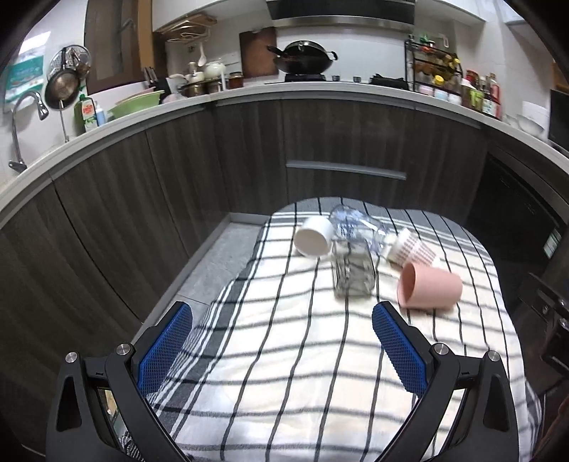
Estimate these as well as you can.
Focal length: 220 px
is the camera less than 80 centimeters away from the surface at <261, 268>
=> yes
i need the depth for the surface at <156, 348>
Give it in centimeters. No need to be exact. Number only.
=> 7
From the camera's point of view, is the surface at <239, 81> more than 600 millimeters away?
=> yes
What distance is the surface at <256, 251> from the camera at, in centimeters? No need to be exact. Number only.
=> 45
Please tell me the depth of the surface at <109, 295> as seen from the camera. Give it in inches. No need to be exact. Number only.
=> 22
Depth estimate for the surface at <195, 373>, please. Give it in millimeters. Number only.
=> 243
